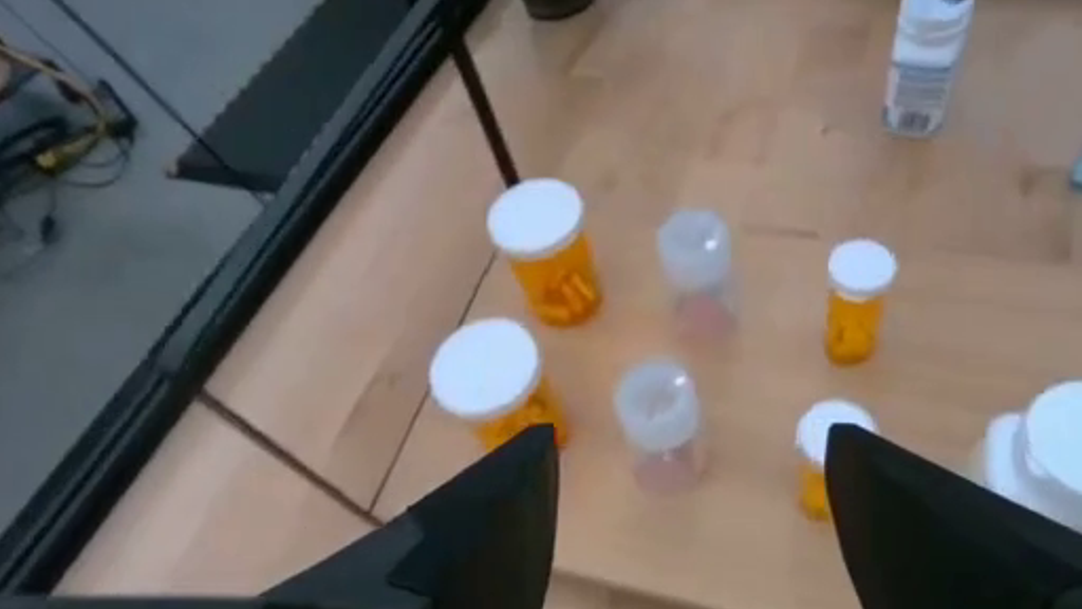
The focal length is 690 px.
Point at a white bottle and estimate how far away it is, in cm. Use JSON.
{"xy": [933, 15], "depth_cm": 38.7}
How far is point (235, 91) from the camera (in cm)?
224.8
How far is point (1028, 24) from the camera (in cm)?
49.7
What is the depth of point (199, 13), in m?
2.595
